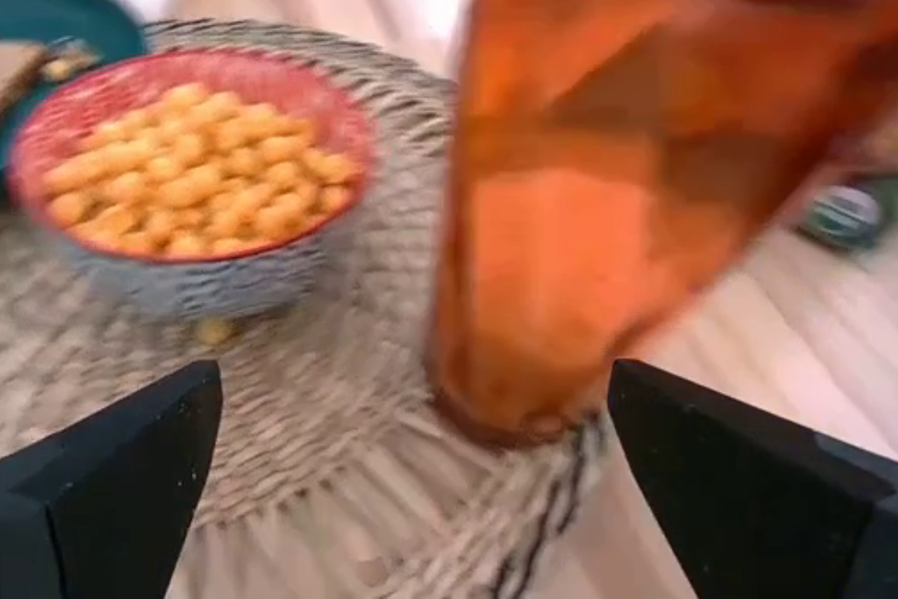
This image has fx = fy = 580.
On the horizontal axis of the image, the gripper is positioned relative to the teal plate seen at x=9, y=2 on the right.
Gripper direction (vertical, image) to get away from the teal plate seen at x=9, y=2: down.
